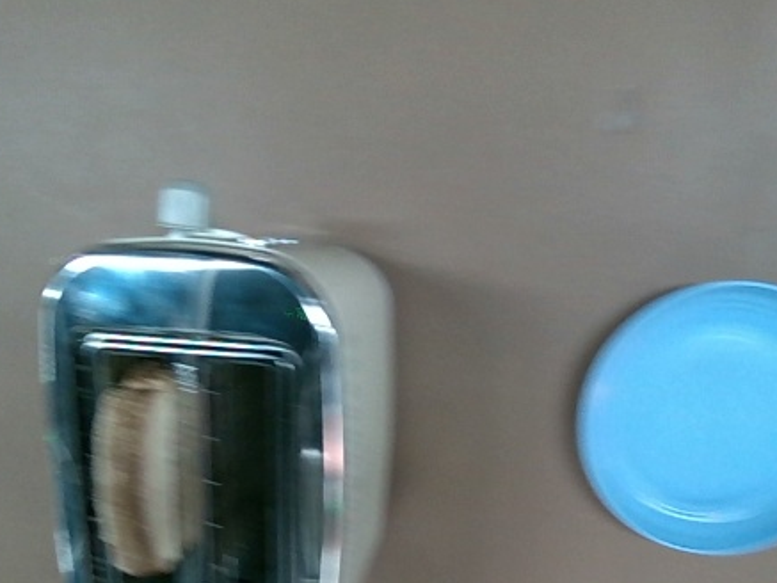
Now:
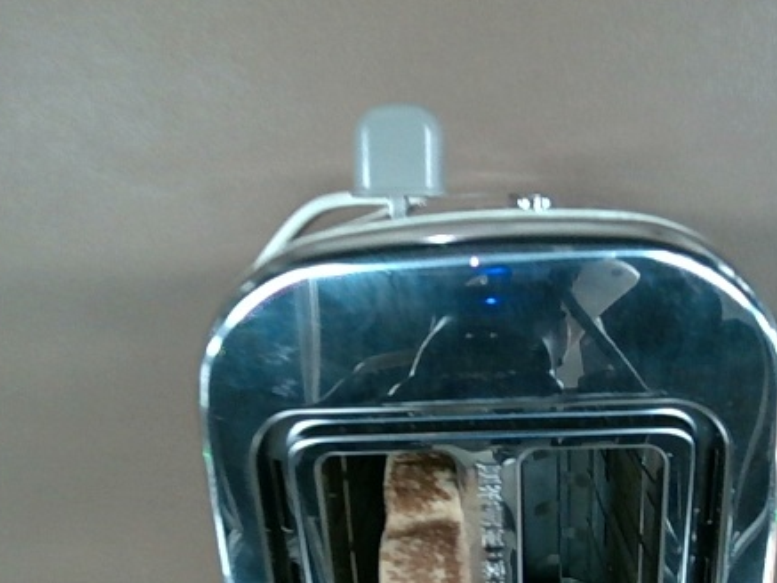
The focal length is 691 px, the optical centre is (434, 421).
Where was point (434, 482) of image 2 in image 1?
[153, 372]
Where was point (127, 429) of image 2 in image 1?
[39, 370]
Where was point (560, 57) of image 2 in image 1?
[339, 160]
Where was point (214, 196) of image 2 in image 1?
[115, 219]
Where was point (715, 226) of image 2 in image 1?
[434, 276]
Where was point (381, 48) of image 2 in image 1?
[229, 141]
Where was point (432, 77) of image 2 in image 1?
[260, 162]
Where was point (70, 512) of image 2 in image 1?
out of view
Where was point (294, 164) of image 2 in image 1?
hidden
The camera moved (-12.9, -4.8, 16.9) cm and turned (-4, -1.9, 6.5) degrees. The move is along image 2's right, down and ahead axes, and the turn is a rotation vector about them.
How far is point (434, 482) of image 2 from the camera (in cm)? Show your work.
Same point in image 1: (153, 372)
Lens distortion: small
With the camera's turn undone = (153, 372) rotated by (4, 1.9, -6.5) degrees = (171, 355)
Disparity in x = 171 - 434 = -263 px
Pixels from centre = 171 - 434 = -263 px
Depth = (focal length * move right - pixels from centre * move ahead) / disparity = (691 * (-12.9) - (-263) * 16.9) / (-263) = (-8913.9 - (-4444.7)) / (-263) = -4469.2 / (-263) = 17.0 cm
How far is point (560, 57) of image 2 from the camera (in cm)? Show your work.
Same point in image 1: (339, 160)
Lens distortion: small
With the camera's turn undone = (339, 160) rotated by (4, 1.9, -6.5) degrees = (327, 116)
Disparity in x = 327 - 560 = -233 px
Pixels from centre = 327 - 434 = -107 px
Depth = (focal length * move right - pixels from centre * move ahead) / disparity = (691 * (-12.9) - (-107) * 16.9) / (-233) = (-8913.9 - (-1808.3)) / (-233) = -7105.6 / (-233) = 30.5 cm
